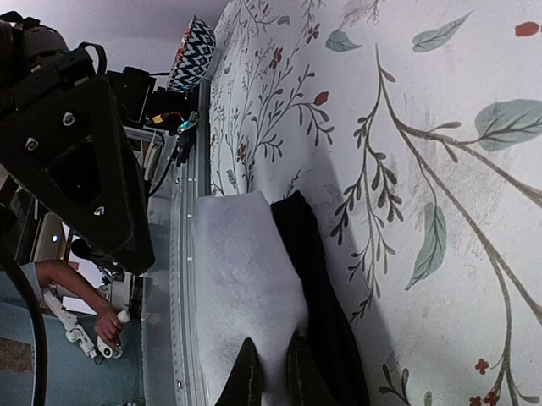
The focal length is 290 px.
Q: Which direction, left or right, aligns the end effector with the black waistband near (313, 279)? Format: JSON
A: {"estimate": "right"}
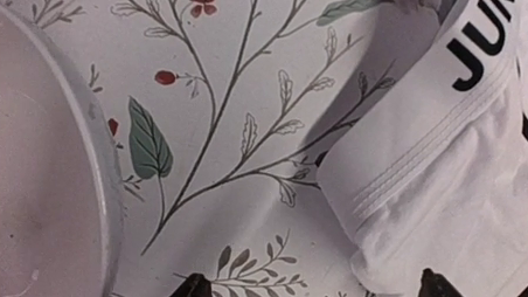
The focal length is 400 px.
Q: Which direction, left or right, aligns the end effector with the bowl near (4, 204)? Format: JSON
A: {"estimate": "left"}
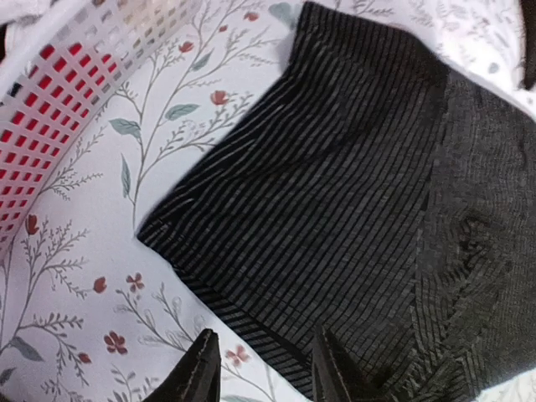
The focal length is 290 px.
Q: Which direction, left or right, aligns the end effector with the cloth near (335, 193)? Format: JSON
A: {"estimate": "right"}
